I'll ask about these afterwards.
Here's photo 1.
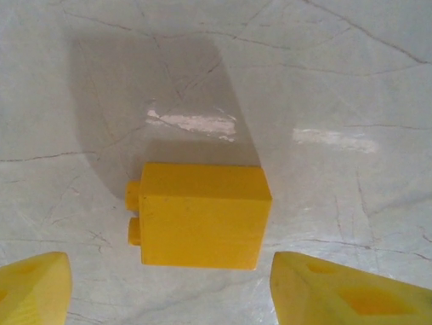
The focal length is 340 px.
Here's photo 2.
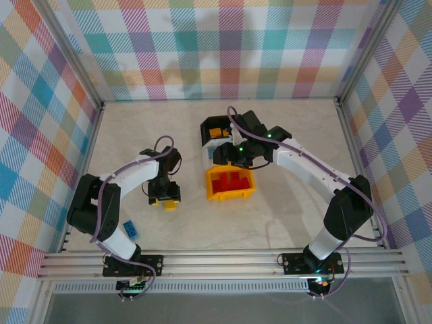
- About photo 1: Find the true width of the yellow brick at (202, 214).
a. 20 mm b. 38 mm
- b. 38 mm
